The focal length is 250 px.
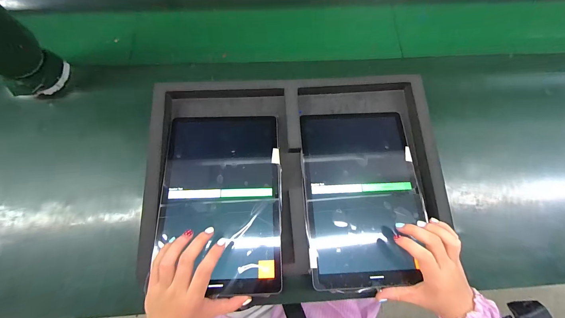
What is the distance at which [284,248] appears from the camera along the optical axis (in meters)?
0.33

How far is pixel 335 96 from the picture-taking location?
1.387ft

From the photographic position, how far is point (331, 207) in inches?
13.80

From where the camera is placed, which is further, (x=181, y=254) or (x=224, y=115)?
(x=224, y=115)

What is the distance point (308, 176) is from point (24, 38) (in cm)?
44.9

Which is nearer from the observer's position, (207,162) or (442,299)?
(442,299)

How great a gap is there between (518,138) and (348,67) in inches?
13.79

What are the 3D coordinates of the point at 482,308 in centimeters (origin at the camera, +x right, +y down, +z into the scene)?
(23.7, 17.7, 29.4)

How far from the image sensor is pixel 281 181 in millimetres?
364

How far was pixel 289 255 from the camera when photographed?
1.082ft

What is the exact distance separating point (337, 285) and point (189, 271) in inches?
7.22

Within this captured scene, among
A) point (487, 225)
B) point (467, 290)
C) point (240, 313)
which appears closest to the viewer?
point (467, 290)

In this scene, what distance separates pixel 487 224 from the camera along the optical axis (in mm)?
385

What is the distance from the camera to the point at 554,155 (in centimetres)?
43.3

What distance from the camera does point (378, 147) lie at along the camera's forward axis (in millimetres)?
387

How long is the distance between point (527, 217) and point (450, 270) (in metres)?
0.21

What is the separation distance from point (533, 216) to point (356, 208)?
0.29m

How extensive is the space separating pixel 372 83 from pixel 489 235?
0.30m

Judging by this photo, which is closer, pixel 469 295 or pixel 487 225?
pixel 469 295

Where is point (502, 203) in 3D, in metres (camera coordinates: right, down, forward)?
(0.346, 0.071, 0.391)

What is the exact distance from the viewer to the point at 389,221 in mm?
343

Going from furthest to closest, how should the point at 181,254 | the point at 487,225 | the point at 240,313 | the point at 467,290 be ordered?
the point at 240,313
the point at 487,225
the point at 467,290
the point at 181,254

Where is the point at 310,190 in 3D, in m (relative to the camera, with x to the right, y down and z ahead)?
(0.040, 0.045, 0.357)
